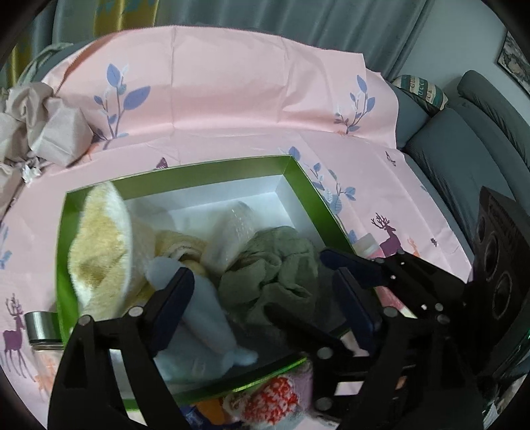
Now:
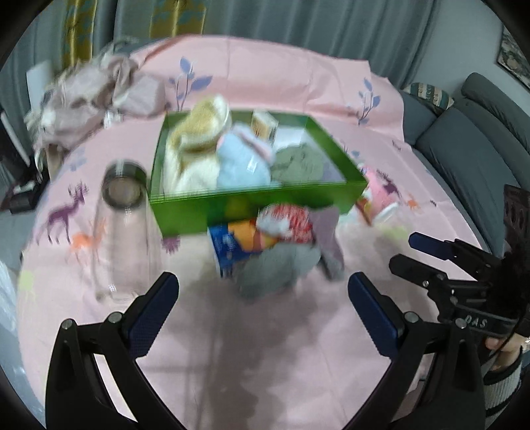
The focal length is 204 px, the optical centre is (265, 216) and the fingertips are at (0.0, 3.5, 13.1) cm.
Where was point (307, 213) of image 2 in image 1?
[291, 382]
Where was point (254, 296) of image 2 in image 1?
out of view
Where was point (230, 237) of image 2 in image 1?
[196, 415]
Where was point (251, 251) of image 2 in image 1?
[222, 424]
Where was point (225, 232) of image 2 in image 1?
[188, 411]
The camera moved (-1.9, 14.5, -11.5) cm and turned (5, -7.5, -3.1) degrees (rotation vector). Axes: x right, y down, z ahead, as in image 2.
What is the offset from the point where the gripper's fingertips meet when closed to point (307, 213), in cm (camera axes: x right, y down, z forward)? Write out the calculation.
In image 1: (291, 382)
Lens distortion: too large to triangulate
Estimated depth: about 21.8 cm
Right of the camera = (x - centre x) * depth / focal length = (307 - 265) * 21.8 / 204 = 4.5 cm
Down from the camera = (y - centre y) * depth / focal length = (213 - 216) * 21.8 / 204 = -0.3 cm
From the fingertips = (right, down, depth) - fingertips = (4.5, -0.3, 21.8) - (0.0, 3.5, 13.1) = (4.5, -3.8, 8.7) cm
Is that point where the fingertips would close? no
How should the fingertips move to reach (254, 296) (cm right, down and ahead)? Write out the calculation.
In image 1: out of view, so can't triangulate
Estimated depth: about 18.1 cm
Right of the camera: about -1.0 cm
Down from the camera: about 7.5 cm
From the fingertips = (right, down, depth) - fingertips = (-1.0, 7.5, 18.1) - (0.0, 3.5, 13.1) = (-1.0, 4.0, 5.0) cm
Is that point where the fingertips would close? no
